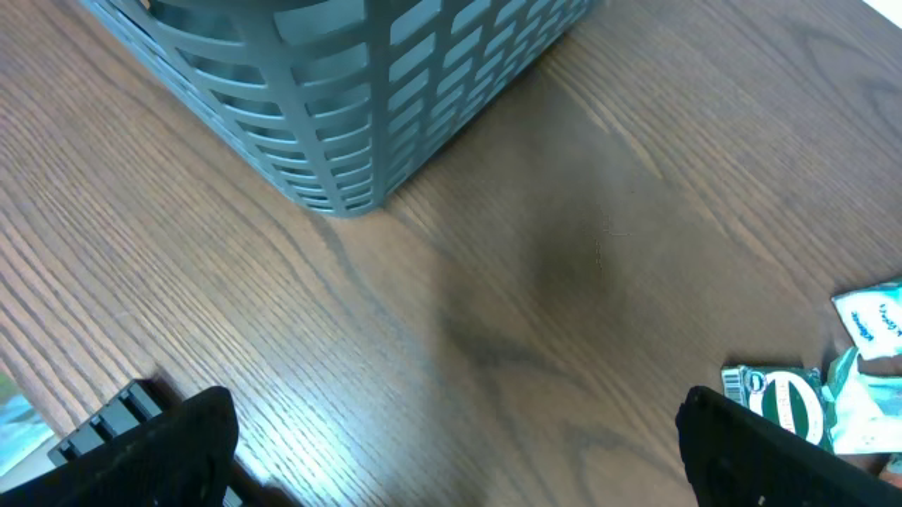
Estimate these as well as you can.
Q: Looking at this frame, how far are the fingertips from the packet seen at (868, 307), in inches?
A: 17.2 in
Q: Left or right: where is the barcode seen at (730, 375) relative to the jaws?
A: right
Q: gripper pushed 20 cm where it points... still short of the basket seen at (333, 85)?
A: no
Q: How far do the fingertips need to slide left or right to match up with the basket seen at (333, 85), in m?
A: left 0.044 m
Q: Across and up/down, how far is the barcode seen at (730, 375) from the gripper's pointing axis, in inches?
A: right 8.3 in; down 6.4 in
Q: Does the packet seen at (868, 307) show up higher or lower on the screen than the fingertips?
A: higher
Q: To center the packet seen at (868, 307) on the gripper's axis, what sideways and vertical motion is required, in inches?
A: right 13.3 in; down 5.1 in
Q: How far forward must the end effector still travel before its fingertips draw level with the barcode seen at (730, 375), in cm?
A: 20.0 cm
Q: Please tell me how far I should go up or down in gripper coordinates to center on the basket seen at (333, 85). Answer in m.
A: up 0.054 m
